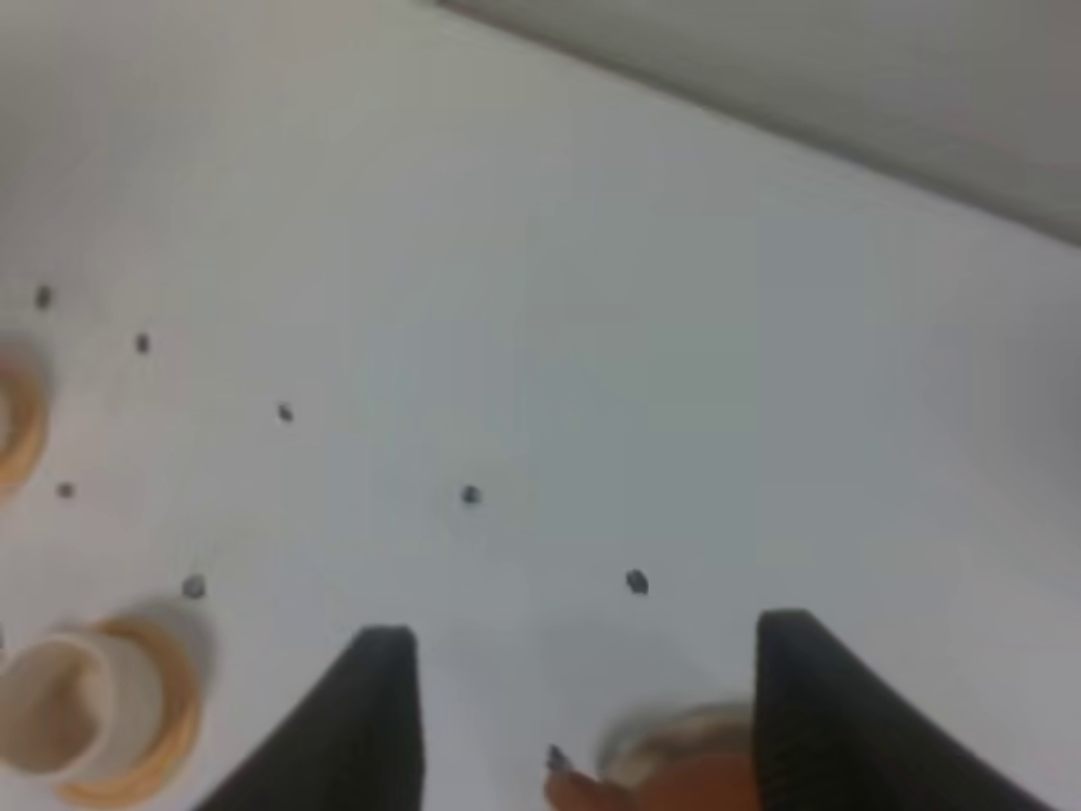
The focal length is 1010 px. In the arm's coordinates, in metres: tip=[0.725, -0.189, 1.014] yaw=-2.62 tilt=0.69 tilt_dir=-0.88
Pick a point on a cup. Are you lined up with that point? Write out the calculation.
Cup: at (59, 708)
Going straight down, the gripper lands at: (659, 699)
Error right in the picture ≈ -0.242 m
Error up in the picture ≈ 0.000 m
Picture right, in the arm's axes = (cos(yaw), sin(yaw)) = (cos(-2.62), sin(-2.62)) = (-0.867, -0.498)
Picture up, in the arm's axes = (-sin(yaw), cos(yaw)) = (0.498, -0.867)
Move = error right × picture right + error up × picture up = -0.242 × (-0.867, -0.498) + 0.000 × (0.498, -0.867) = (0.210, 0.121) m
Target = tip + move = (0.725, -0.189) + (0.210, 0.121) = (0.935, -0.068) m
Distance to move = √(0.210² + 0.121²) = 0.242 m
Lined up (within 0.02 m)? 0.242 ≥ 0.02, so no
